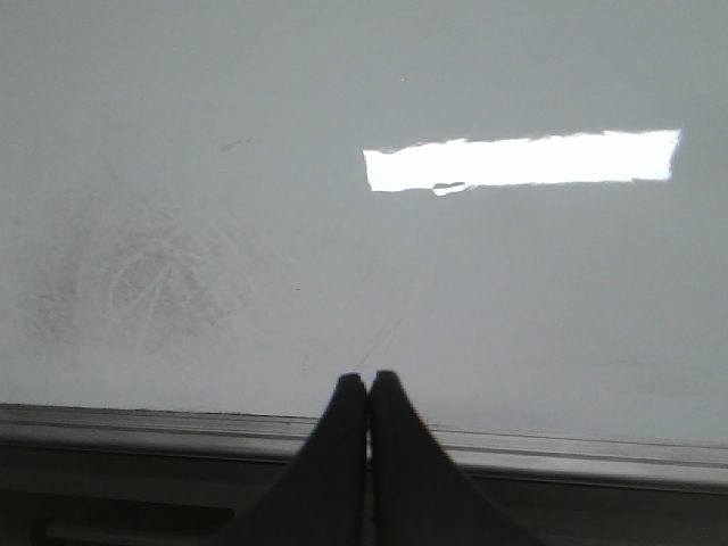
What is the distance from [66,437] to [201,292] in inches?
4.06

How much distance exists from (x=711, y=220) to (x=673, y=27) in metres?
0.11

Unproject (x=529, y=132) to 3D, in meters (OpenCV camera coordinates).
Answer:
(0.089, -0.071, 0.308)

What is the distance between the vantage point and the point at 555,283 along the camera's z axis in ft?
0.93

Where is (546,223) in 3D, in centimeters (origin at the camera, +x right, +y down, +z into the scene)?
(9.3, -2.0, 29.2)

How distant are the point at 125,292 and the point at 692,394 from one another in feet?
0.99

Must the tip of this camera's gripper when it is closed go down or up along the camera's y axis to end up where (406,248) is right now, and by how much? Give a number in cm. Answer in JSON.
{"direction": "up", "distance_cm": 3.9}

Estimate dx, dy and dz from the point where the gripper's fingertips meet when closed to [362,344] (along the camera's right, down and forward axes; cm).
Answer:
(-0.4, 1.2, 17.6)

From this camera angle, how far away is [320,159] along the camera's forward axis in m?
0.33

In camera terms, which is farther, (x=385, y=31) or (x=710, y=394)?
(x=385, y=31)

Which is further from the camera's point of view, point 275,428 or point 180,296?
point 180,296

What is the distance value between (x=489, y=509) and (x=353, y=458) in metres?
0.02

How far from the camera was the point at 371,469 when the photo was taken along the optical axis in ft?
0.32

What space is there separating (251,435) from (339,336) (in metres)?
0.07

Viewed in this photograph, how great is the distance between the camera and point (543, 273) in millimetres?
285

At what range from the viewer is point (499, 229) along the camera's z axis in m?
0.30

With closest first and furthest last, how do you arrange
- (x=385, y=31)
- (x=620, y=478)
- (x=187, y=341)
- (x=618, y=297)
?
1. (x=620, y=478)
2. (x=618, y=297)
3. (x=187, y=341)
4. (x=385, y=31)

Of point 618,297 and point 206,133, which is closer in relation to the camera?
point 618,297

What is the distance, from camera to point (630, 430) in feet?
0.84

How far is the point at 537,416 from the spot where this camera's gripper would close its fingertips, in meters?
0.17

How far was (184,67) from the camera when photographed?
37.1 cm

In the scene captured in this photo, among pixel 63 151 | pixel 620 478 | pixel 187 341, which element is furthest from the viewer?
pixel 63 151

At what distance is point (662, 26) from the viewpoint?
1.012 feet

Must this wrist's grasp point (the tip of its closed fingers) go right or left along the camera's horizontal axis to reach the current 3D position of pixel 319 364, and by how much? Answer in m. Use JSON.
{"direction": "left", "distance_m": 0.027}

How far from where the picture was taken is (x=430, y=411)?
276mm

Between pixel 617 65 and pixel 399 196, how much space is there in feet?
0.45

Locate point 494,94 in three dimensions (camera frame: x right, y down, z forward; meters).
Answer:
(0.072, -0.095, 0.319)
